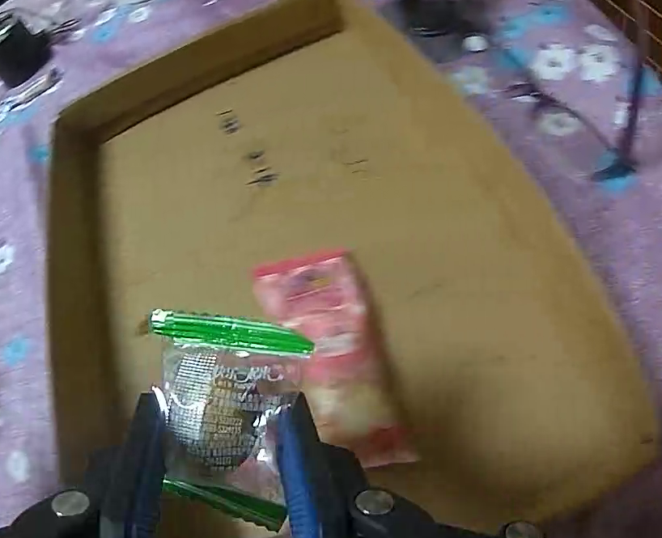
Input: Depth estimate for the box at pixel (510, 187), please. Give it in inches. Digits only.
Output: 7.8
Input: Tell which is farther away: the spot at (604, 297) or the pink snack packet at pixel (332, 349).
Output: pink snack packet at pixel (332, 349)
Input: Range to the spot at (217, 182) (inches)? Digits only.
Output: 10.3
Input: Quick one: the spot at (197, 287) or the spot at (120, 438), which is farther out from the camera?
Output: spot at (197, 287)
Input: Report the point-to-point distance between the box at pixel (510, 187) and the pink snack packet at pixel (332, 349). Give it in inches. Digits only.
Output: 3.9
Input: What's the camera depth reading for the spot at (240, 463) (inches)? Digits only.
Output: 4.1
